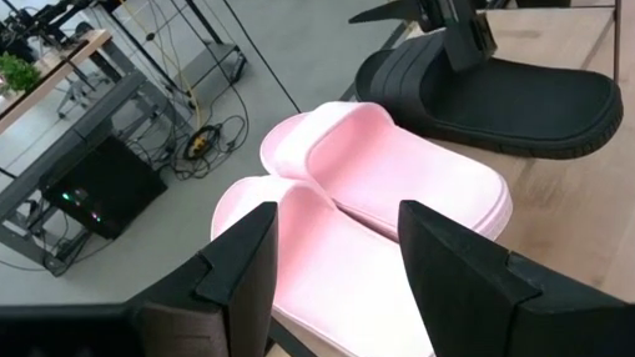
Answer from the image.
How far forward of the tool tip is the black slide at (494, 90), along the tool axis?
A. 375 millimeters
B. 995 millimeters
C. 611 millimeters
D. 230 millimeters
D. 230 millimeters

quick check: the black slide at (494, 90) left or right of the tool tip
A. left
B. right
B. right

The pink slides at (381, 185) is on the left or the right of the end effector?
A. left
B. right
B. right

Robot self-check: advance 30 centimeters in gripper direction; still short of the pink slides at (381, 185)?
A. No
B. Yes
A. No

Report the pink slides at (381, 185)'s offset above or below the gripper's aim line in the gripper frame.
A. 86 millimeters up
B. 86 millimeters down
B. 86 millimeters down

